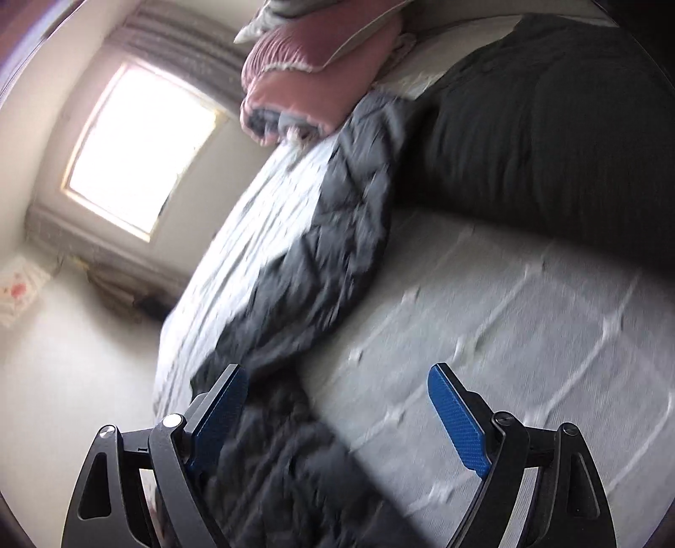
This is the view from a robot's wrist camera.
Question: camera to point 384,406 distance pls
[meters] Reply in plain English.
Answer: The estimated depth of point 384,406 from the camera is 0.199 meters.

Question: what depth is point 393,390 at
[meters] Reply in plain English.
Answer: The distance from the camera to point 393,390 is 0.200 meters.

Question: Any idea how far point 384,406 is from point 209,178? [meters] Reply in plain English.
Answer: In the real scene, point 384,406 and point 209,178 are separated by 2.410 meters, point to point.

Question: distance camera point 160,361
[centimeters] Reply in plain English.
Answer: Point 160,361 sits 123.1 centimeters from the camera.

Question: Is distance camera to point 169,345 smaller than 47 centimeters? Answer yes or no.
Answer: No.

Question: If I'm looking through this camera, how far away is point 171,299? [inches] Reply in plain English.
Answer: The estimated depth of point 171,299 from the camera is 84.9 inches.

